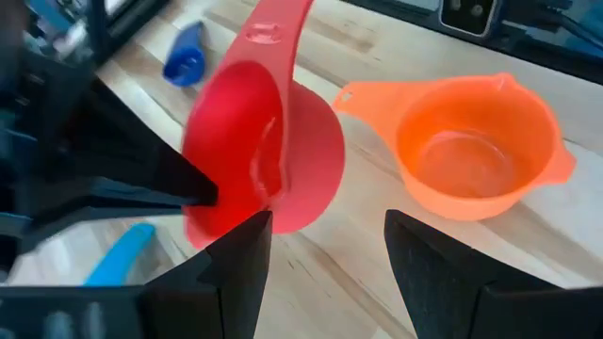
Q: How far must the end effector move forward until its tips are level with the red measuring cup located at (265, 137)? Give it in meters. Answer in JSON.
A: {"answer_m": 0.063}
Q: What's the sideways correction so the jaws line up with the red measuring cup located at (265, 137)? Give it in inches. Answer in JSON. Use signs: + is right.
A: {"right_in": -1.2}
